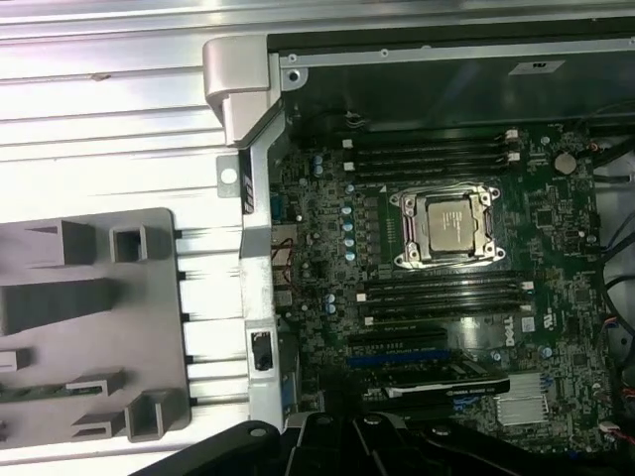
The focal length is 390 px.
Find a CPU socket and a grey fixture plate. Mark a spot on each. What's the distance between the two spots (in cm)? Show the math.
CPU socket: pixel (446, 226), depth ≈ 35.2 cm
Grey fixture plate: pixel (90, 298), depth ≈ 33.1 cm
Offset in the image plane ≈ 31.5 cm
Depth offset = 35.2 - 33.1 = 2.1 cm
Total distance = sqrt(offset in the image plane^2 + depth offset^2) = sqrt(31.5^2 + 2.1^2) = 31.6 cm
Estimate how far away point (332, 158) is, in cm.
35.9
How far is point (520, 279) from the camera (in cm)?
35.5
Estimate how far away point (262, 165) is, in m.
0.223
